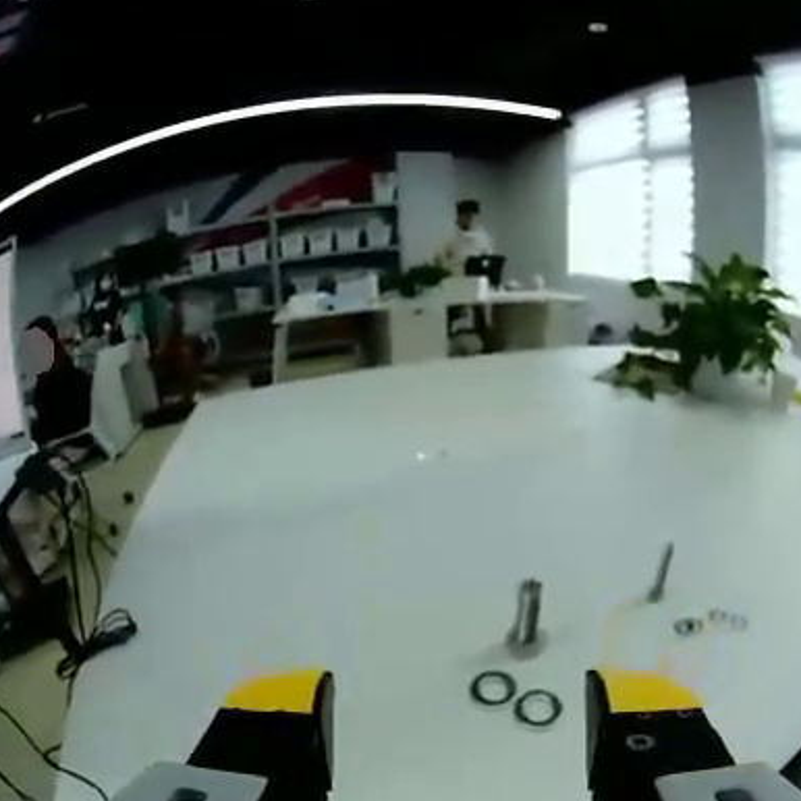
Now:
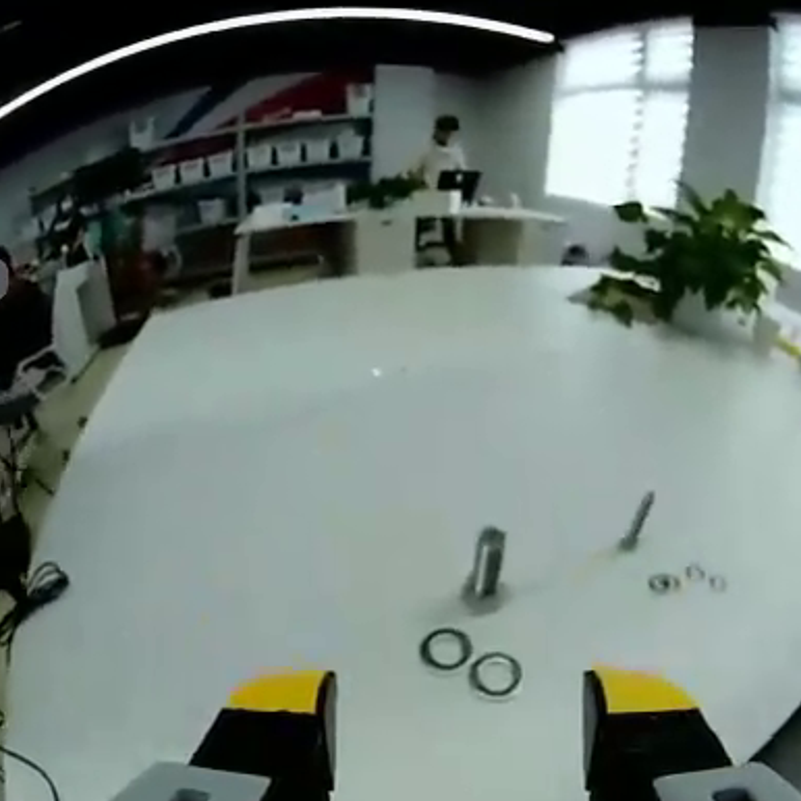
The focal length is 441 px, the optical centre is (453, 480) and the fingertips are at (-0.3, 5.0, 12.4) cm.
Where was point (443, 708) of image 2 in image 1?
[487, 741]
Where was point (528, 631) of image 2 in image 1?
[565, 671]
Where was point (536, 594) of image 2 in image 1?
[572, 640]
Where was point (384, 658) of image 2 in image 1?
[434, 697]
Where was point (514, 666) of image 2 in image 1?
[554, 701]
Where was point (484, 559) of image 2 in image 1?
[525, 607]
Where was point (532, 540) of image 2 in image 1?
[565, 596]
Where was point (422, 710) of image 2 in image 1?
[468, 744]
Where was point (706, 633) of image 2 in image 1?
[730, 669]
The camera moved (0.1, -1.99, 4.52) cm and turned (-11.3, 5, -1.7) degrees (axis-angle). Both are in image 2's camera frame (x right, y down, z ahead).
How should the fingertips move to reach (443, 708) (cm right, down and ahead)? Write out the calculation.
Same point in image 1: (487, 741)
Lens distortion: too large to triangulate
Depth by eye ≈ 24.7 cm
Right of the camera ≈ -0.6 cm
Down from the camera ≈ 14.1 cm
From the fingertips = (right, down, depth) − fingertips = (-0.6, 14.1, 24.7) − (-0.3, 5.0, 12.4) = (-0.3, 9.1, 12.3) cm
Between the fingers? no
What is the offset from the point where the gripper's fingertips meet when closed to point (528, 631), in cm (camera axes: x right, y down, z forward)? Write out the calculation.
Same point in image 1: (565, 671)
Lens distortion: too large to triangulate
Depth by eye ≈ 29.4 cm
Right of the camera ≈ 5.3 cm
Down from the camera ≈ 10.6 cm
From the fingertips = (right, down, depth) − fingertips = (5.3, 10.6, 29.4) − (-0.3, 5.0, 12.4) = (5.6, 5.6, 17.0) cm
Between the fingers? no
